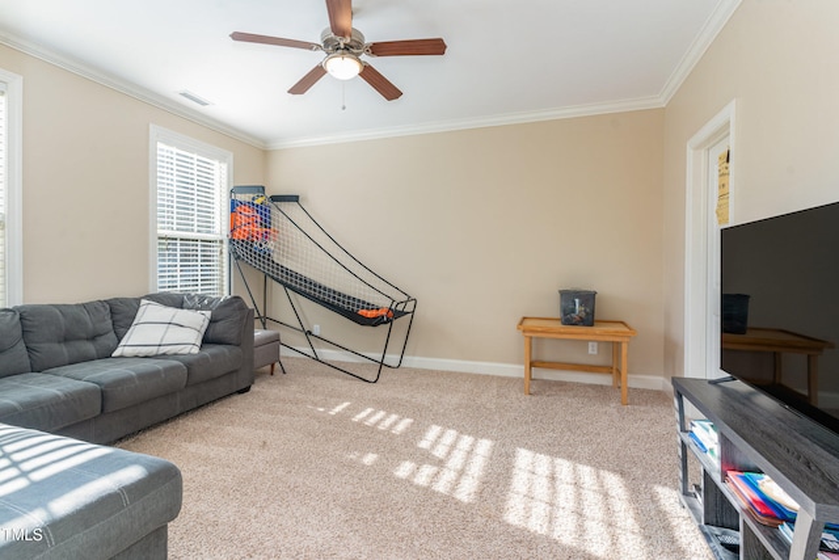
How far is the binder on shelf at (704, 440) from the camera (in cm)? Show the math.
Opposite edges: (706, 419), (709, 456)
True size ~ 15.2 cm
Size in the image = sqrt((709 - 706)**2 + (456 - 419)**2) = 37 px
Focal length ~ 410 px
Depth = focal length * true size / size in the image = 410 * 15.2 / 37 = 168.4 cm
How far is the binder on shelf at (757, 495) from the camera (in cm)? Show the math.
Opposite edges: (735, 470), (786, 522)
True size ~ 21.8 cm
Size in the image = sqrt((786 - 735)**2 + (522 - 470)**2) = 73 px
Depth = focal length * true size / size in the image = 410 * 21.8 / 73 = 122.4 cm
